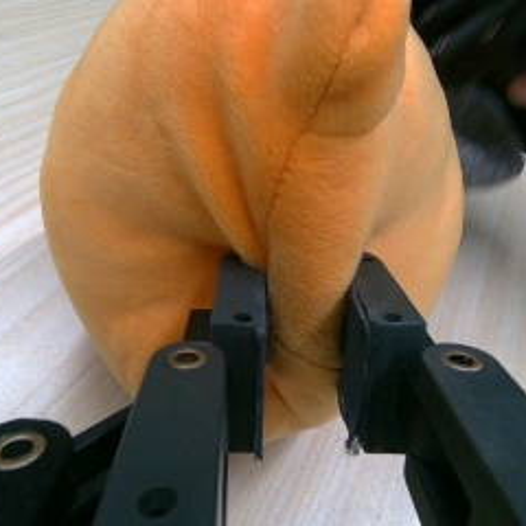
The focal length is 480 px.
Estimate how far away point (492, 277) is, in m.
0.251
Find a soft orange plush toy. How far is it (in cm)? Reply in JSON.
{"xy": [250, 136], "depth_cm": 7.5}
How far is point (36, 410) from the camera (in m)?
0.141
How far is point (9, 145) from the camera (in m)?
0.219
